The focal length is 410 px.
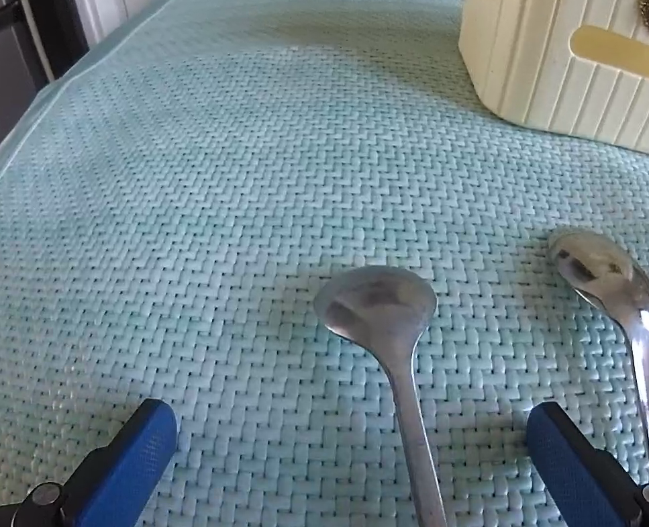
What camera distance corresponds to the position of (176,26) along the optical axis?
37.6 centimetres

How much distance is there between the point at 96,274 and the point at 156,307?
4.1 centimetres

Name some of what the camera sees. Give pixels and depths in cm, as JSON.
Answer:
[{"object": "mat", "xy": [153, 166], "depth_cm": 21.3}, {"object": "cream ribbed utensil holder", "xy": [601, 25], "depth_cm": 14.5}]

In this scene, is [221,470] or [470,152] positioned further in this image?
[470,152]

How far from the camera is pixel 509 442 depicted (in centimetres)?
10.9

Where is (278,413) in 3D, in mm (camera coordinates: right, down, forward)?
(-15, 47, 124)

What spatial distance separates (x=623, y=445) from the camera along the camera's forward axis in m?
0.100

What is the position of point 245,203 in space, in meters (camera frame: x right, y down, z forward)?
(-0.036, -0.028, 0.185)

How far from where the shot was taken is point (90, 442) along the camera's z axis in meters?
0.121

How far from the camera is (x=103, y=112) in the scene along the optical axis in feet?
0.878

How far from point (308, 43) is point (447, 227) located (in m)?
0.213

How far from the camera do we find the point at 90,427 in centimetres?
12.4

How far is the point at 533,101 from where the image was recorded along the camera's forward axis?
194 mm

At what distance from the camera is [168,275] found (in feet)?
0.535

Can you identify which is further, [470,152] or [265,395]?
[470,152]

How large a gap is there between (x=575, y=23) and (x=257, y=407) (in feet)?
0.720

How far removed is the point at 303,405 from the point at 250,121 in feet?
0.549

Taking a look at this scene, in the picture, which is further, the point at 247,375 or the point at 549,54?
the point at 549,54
